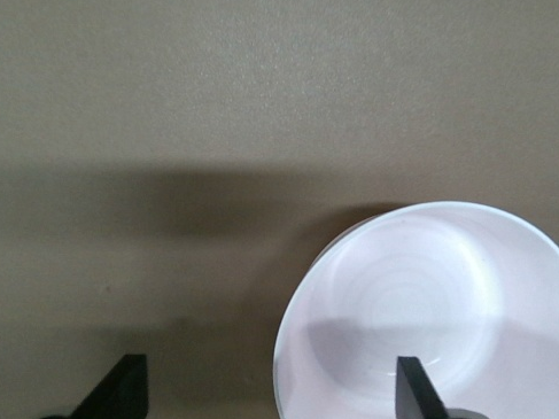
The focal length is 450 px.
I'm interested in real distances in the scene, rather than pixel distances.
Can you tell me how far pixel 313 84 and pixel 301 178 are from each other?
0.040 m

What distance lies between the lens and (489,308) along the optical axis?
0.651 ft

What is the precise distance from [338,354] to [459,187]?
0.092m

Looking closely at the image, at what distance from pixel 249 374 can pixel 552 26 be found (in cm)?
20.3

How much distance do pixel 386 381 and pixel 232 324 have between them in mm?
76

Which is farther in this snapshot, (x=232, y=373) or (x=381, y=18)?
(x=232, y=373)

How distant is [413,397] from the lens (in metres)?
0.124

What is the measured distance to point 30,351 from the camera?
198 millimetres

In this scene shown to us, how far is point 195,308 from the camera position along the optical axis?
0.648 feet

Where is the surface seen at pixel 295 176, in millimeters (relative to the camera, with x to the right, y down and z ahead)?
(7, -14, 189)

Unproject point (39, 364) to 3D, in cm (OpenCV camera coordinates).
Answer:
(-10.4, 6.7, 19.9)

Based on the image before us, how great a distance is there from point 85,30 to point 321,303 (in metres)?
0.149

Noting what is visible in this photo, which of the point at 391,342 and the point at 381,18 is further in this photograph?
the point at 391,342

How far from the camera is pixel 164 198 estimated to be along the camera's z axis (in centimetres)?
18.9

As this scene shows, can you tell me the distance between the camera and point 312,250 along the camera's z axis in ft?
0.642

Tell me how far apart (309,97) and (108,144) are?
0.085 m

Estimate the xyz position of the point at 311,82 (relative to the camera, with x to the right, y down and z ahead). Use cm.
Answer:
(1.3, -5.3, 18.3)

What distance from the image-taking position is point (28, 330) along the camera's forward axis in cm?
19.6

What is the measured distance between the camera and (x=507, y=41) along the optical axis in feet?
0.602

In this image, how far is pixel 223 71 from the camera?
7.13 inches
